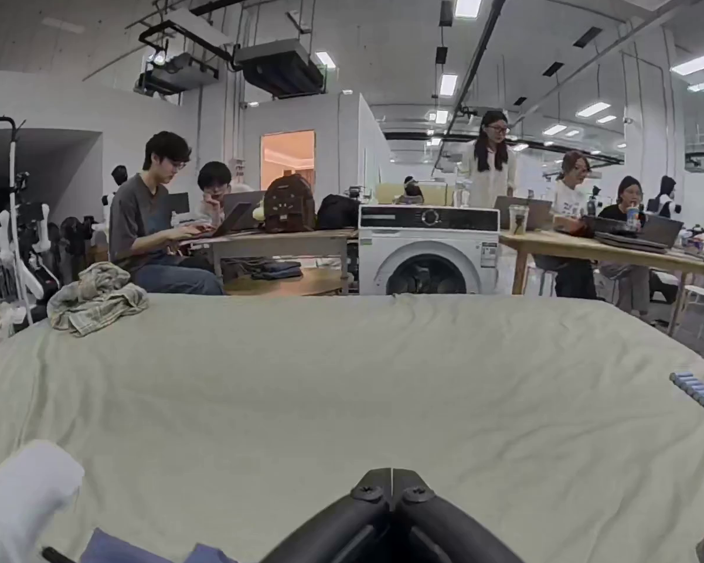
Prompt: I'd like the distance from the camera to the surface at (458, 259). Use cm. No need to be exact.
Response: 133cm.

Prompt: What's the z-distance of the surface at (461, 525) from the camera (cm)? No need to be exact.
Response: 6cm.

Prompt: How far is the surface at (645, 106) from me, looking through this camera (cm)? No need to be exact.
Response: 391cm.

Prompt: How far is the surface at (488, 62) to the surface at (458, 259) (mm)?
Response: 7623mm.

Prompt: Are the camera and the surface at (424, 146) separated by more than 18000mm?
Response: No.

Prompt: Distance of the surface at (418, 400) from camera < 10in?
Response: No.

